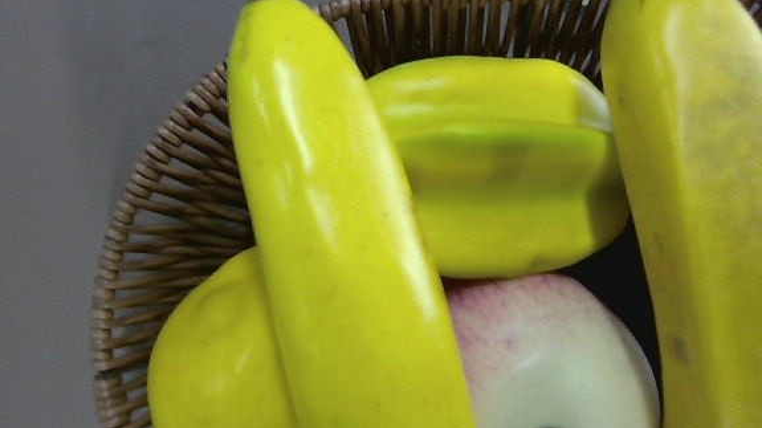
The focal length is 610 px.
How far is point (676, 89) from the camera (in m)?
0.148
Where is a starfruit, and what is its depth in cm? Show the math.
Location: (510, 159)
Opposite edges: (480, 58), (523, 274)
Size in pixels = √((523 − 480)² + (274 − 58)²) = 220 px
Real size ≈ 6.8 cm
Depth = focal length × real size / size in pixels = 610 × 6.8 / 220 = 18.9 cm
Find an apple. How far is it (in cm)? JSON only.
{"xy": [550, 383], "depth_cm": 16.1}
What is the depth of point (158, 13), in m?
0.242
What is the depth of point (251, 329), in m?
0.170
